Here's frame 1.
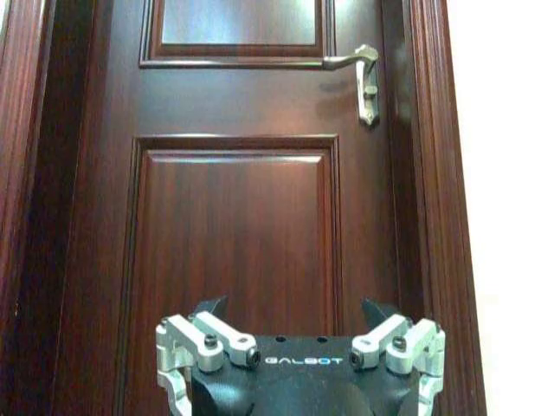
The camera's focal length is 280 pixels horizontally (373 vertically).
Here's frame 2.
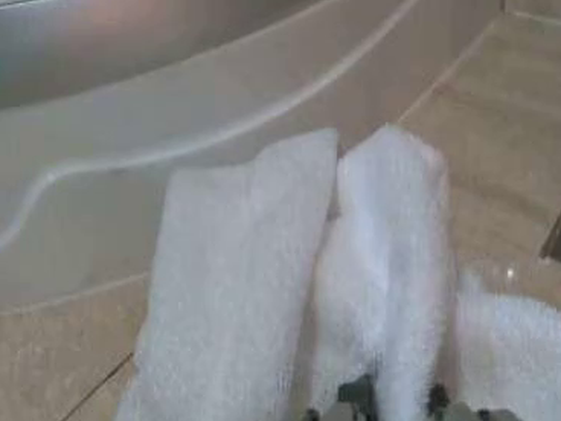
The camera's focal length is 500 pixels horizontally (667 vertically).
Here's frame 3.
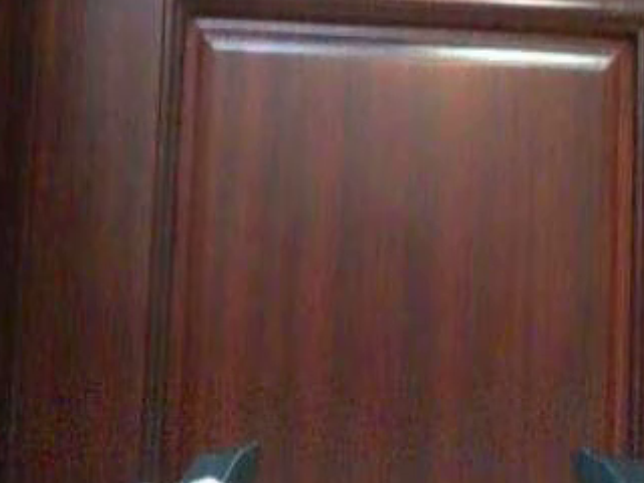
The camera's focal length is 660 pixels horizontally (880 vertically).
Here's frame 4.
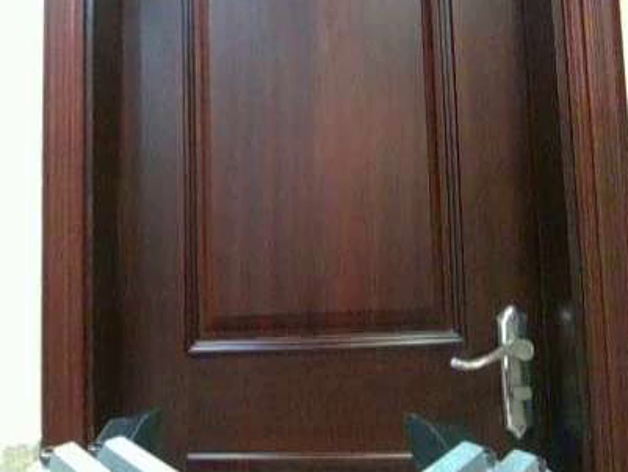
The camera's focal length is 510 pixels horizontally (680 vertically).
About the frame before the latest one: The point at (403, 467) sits 542 mm from the camera.
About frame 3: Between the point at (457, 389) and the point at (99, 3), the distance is 396 mm.
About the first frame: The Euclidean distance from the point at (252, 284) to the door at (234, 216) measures 108 mm.
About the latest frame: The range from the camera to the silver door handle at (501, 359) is 771 mm.
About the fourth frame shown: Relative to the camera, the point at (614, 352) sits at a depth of 676 mm.
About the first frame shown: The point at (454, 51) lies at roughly 496 mm from the camera.
